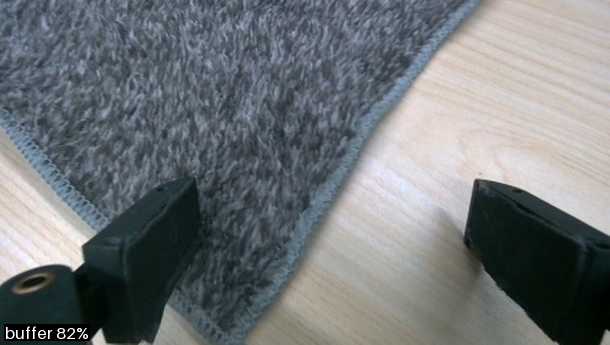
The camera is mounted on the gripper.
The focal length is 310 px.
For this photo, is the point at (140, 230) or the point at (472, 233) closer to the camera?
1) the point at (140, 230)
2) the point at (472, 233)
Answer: 1
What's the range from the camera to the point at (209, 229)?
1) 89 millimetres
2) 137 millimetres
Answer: 1
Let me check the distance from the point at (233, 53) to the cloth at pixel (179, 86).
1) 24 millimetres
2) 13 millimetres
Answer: 1
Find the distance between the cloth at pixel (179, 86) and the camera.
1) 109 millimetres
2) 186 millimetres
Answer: 1
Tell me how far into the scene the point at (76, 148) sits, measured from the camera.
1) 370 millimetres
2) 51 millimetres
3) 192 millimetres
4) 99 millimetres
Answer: 4
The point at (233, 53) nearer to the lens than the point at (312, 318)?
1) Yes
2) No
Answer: 2
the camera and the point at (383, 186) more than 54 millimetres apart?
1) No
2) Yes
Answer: 2
